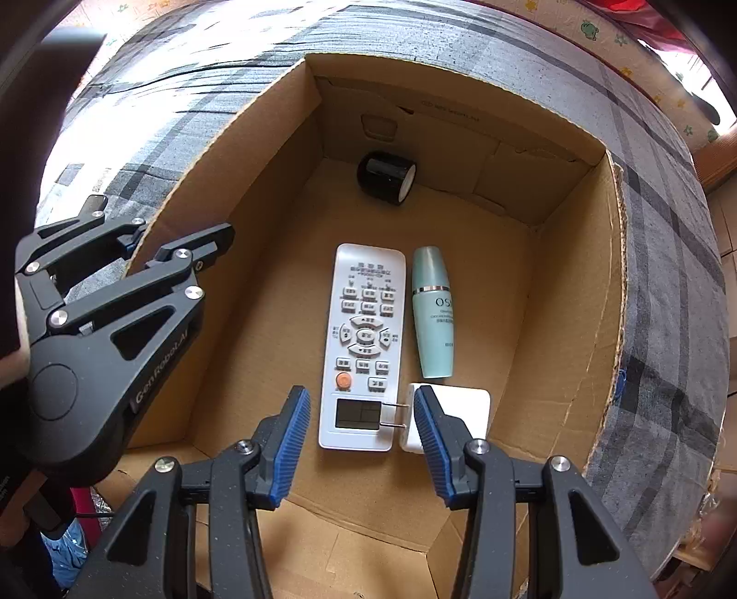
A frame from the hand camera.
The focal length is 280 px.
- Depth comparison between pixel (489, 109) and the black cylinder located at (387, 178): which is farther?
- the black cylinder located at (387, 178)
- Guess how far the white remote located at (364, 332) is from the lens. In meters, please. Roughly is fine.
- about 0.17 m
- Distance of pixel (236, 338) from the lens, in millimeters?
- about 200 mm
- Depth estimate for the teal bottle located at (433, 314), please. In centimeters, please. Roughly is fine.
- about 17 cm
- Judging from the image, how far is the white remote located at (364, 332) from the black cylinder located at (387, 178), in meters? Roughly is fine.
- about 0.12 m
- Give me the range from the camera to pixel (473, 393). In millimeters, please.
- about 158 mm
